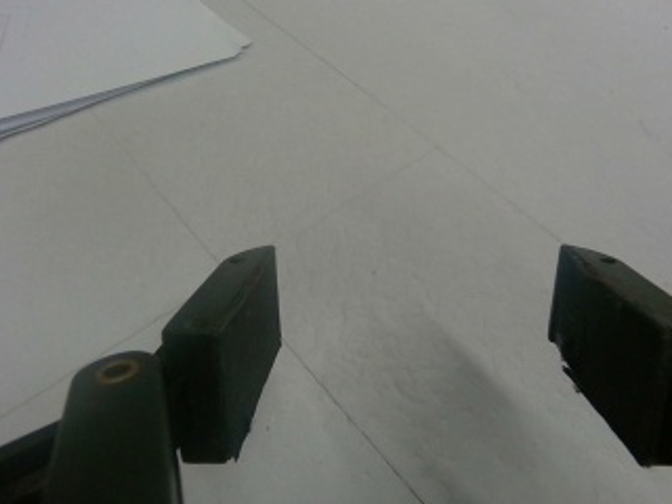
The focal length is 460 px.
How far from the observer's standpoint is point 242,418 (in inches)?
2.91

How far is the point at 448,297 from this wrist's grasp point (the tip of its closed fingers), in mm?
31

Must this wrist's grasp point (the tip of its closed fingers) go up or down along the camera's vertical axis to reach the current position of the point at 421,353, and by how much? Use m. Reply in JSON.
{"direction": "down", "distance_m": 0.022}

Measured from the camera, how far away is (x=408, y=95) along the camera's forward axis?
0.626ft

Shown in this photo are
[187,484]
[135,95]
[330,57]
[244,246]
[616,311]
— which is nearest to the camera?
[616,311]

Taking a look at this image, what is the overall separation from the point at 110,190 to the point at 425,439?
0.12m

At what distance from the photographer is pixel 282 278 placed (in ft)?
0.45

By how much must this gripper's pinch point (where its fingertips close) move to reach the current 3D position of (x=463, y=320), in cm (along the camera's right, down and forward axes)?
(1.9, 1.4, 2.1)

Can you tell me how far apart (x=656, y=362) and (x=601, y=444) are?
0.06m

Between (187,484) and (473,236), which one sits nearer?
(187,484)

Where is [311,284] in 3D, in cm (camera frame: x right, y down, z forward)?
(-0.7, 1.0, 13.7)

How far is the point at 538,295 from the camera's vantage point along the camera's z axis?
138mm

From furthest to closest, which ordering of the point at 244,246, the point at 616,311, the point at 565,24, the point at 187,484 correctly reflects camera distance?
the point at 565,24 → the point at 244,246 → the point at 187,484 → the point at 616,311

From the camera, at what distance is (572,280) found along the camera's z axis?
0.284ft

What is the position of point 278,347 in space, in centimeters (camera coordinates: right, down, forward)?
(-1.5, 2.5, 12.0)

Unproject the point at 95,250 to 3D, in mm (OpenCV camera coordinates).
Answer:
(-71, 0, 141)

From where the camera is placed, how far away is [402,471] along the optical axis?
109mm

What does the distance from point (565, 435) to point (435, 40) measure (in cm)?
18.2

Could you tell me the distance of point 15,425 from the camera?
113mm

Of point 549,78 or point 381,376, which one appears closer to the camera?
point 381,376

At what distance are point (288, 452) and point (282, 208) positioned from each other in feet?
0.25

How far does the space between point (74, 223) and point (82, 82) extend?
0.07 m

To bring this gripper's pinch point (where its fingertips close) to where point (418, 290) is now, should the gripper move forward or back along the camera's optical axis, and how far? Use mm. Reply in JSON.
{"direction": "forward", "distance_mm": 26}

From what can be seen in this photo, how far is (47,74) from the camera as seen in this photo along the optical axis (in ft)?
0.60

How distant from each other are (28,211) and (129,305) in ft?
0.16

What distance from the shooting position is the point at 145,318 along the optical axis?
0.13 m

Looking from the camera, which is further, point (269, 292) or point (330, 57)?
point (330, 57)
